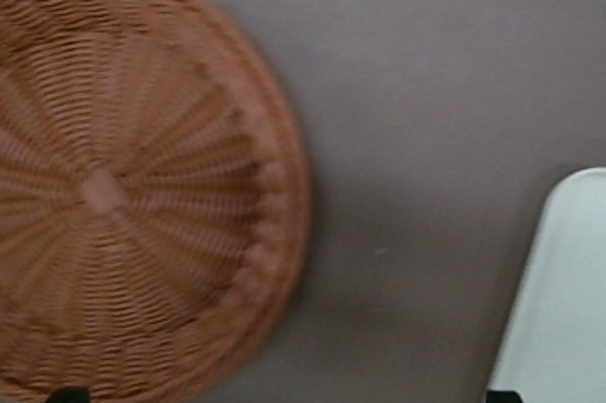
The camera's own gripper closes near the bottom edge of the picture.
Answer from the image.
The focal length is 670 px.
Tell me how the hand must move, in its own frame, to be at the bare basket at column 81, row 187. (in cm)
16.5 cm left, 0.2 cm up and 29.7 cm forward
